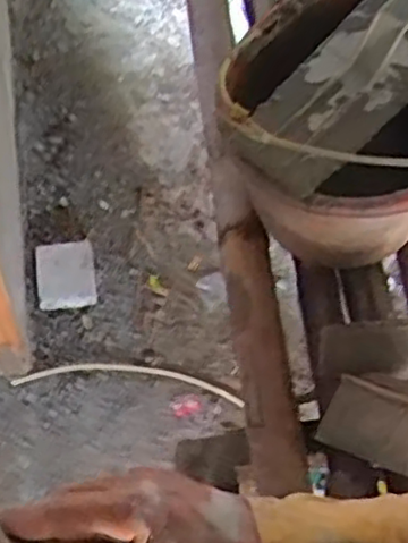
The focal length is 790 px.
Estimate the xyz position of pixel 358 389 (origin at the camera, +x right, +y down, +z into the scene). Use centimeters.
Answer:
(14.3, 10.9, 72.7)

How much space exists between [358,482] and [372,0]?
465 millimetres

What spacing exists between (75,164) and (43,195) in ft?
0.635

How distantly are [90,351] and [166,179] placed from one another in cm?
70.9

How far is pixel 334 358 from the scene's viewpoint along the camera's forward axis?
77.8 cm

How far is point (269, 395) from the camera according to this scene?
0.791 m

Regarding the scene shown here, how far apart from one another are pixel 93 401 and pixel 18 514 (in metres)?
2.190

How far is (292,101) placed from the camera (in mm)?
735

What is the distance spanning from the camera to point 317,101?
730 millimetres

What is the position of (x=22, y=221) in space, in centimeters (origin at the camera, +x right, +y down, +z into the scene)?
(-60.7, -16.5, 264.5)

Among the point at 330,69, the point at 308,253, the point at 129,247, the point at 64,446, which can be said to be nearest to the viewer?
the point at 330,69

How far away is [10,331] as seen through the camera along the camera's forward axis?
2234 millimetres

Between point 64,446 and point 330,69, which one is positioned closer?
point 330,69

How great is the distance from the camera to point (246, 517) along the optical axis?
363 mm

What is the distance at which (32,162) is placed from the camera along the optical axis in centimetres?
288.7

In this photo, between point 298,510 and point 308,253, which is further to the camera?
point 308,253

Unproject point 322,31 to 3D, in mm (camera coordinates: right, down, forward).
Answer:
(115, -232, 792)

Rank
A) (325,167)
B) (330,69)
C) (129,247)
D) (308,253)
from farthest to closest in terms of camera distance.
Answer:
(129,247), (308,253), (330,69), (325,167)

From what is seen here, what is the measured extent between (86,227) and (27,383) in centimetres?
59.9

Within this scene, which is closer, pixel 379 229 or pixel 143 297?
pixel 379 229

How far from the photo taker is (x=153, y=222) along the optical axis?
109.09 inches

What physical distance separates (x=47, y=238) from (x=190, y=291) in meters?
0.529

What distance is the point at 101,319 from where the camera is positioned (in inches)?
101.75
